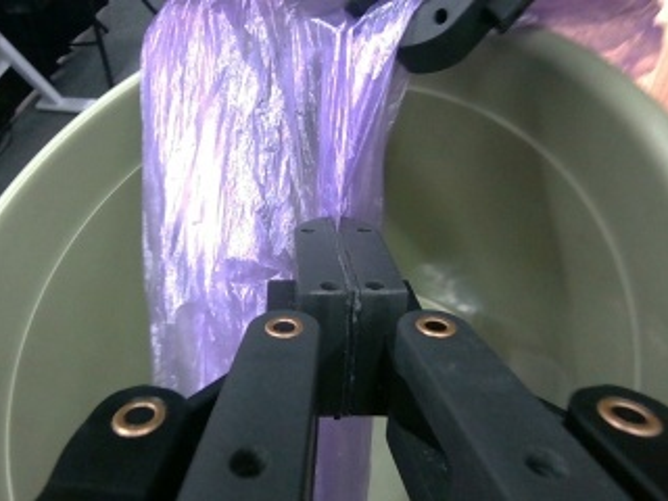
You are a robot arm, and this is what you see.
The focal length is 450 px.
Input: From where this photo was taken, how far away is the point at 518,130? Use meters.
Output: Roughly 0.150 m.
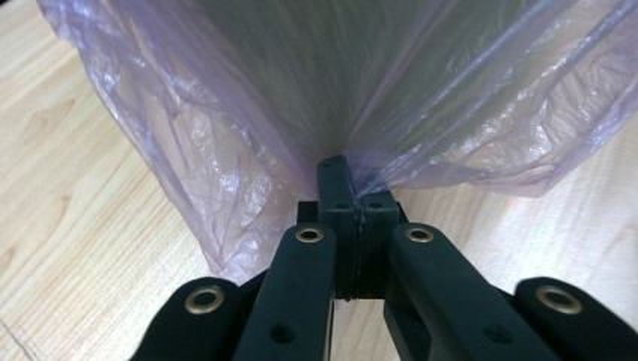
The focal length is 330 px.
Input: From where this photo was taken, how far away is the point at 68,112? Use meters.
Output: Roughly 0.206 m.
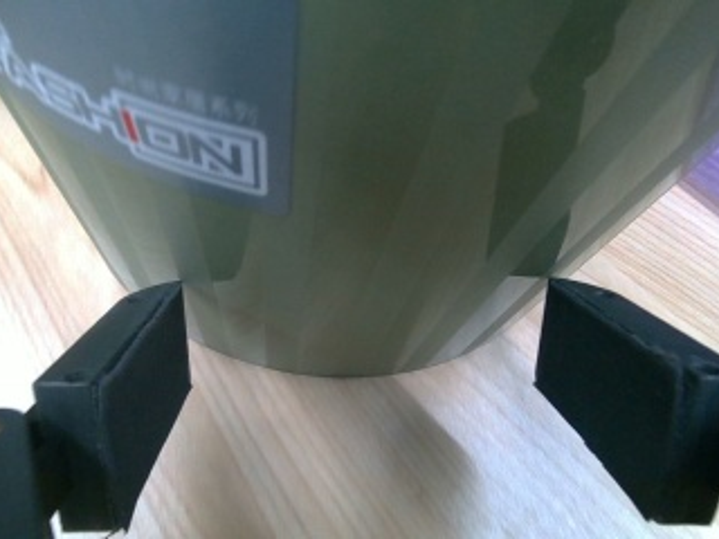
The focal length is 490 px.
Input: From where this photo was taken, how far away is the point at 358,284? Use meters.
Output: Roughly 0.075 m.
